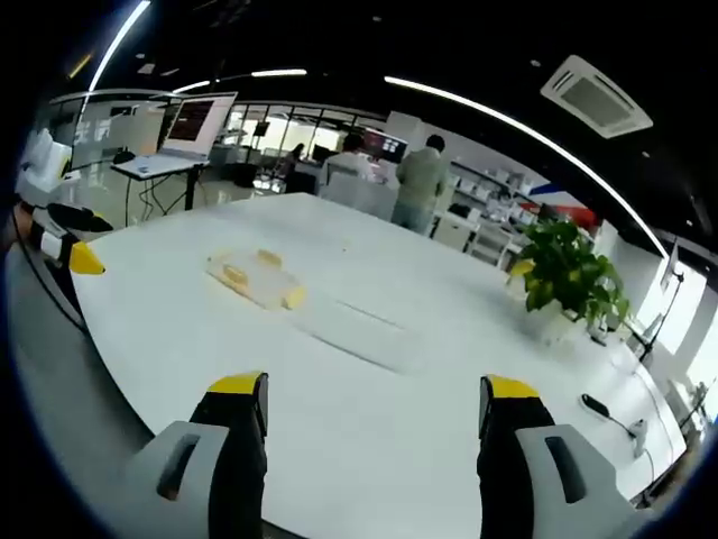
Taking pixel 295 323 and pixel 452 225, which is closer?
pixel 295 323

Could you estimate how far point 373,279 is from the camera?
55.2 centimetres

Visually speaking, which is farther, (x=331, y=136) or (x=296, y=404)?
(x=331, y=136)

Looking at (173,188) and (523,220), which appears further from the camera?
(523,220)

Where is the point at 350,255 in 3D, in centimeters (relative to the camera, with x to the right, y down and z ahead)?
(-4.8, -4.8, 63.6)

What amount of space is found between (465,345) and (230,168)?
5588 millimetres

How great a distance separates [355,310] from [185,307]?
283mm

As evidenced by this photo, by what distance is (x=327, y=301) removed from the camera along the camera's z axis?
0.412 m

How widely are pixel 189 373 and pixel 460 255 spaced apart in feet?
3.695

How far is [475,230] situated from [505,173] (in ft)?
11.551

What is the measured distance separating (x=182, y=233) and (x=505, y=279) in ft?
4.115

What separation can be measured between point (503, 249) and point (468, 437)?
3138 mm

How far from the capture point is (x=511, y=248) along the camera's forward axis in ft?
9.325

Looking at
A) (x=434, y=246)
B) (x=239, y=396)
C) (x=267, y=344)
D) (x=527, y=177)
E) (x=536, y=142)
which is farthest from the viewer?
(x=527, y=177)

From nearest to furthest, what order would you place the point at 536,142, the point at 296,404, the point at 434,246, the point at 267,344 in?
the point at 296,404 → the point at 267,344 → the point at 434,246 → the point at 536,142

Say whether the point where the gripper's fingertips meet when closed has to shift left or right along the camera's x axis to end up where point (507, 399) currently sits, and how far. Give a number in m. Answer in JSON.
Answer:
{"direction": "right", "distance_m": 0.047}

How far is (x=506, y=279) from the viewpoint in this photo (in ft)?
3.331

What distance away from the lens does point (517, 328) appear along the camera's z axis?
0.556 meters

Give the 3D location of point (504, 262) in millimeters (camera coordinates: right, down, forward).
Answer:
(1964, -161, 3043)

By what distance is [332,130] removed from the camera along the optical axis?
17.588 feet

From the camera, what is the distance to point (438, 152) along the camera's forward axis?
7.859 feet

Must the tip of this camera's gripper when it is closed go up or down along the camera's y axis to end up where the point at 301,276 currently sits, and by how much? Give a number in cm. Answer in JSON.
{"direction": "up", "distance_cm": 4.8}

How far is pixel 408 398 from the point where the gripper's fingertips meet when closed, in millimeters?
182

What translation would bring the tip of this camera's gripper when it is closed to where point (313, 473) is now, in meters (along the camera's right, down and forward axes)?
(-0.061, 0.124, 0.025)

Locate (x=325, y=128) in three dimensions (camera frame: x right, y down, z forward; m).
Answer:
(-1.112, -3.778, 5.315)

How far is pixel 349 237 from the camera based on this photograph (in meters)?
0.775

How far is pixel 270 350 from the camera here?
272 mm
